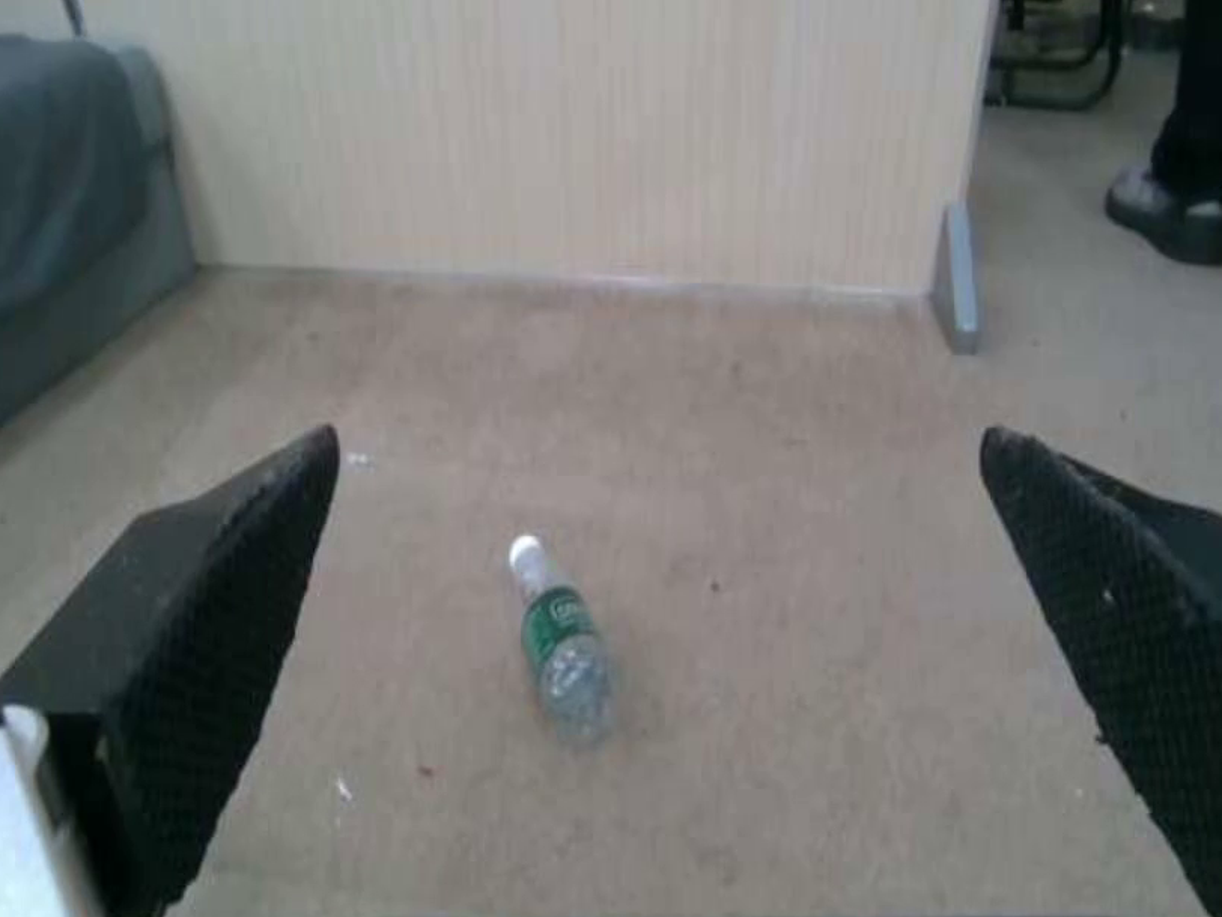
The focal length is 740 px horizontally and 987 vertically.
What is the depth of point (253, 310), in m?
1.133
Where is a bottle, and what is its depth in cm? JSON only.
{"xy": [565, 652], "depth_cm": 52.8}
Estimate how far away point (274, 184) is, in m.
1.210
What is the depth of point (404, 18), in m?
1.060
